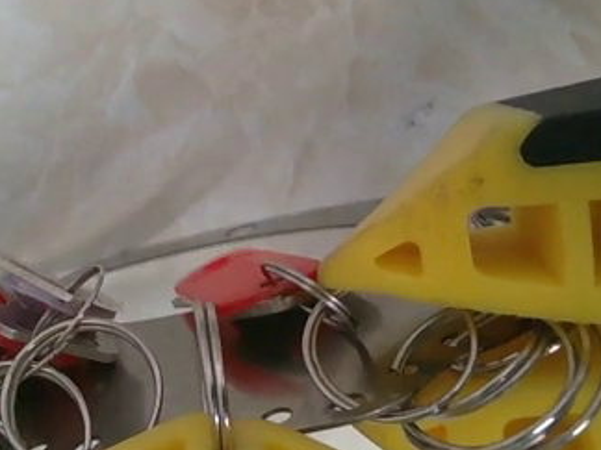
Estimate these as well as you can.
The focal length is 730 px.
Depth to the point at [2, 160], please. A rough figure will do. Spell it out.
Twenty-two centimetres.

Depth to the point at [305, 217], please. A rough figure will do. Spell it out.
Twenty-five centimetres.

Depth to the point at [210, 119], please. A rough figure will do. Spell it out.
Twenty-four centimetres.

Depth to the point at [384, 93], please. A rough figure will do. Spell it out.
Twenty-six centimetres.

Depth to the point at [472, 250], please. A rough figure will do. Spell it out.
Ten centimetres.

Depth to the point at [190, 162], please. A rough figure will do. Spell it out.
Twenty-four centimetres.

